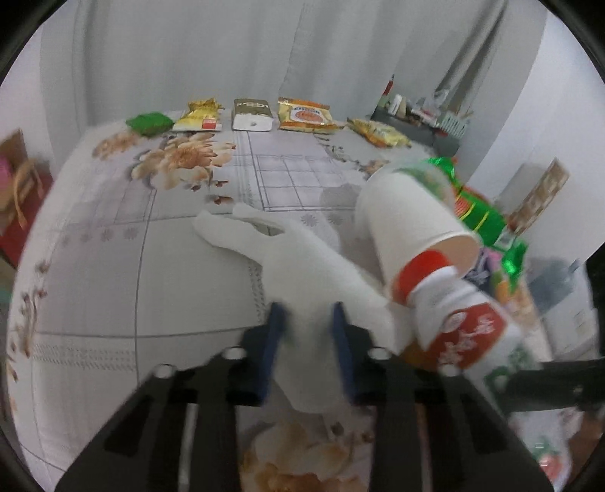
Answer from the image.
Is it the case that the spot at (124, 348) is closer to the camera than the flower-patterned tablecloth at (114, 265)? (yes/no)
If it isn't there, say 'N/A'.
yes

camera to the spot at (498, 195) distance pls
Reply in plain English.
50.8 inches, roughly.

